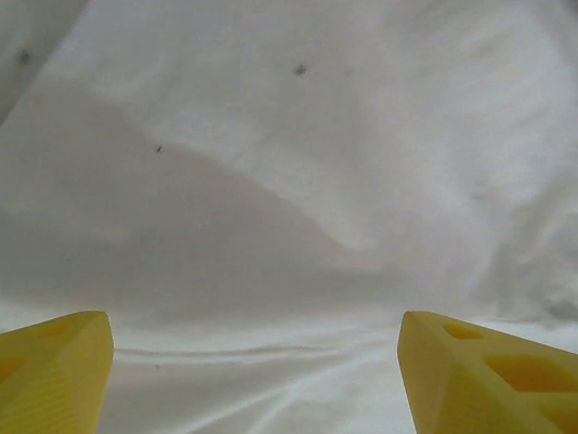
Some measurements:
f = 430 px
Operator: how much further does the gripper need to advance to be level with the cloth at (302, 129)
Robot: ~2.7 inches.
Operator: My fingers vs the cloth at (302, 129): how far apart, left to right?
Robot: Right 0.6 inches.
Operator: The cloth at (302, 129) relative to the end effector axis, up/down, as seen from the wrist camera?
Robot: Up 0.9 inches.
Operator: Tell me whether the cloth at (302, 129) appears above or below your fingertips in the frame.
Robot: Above.
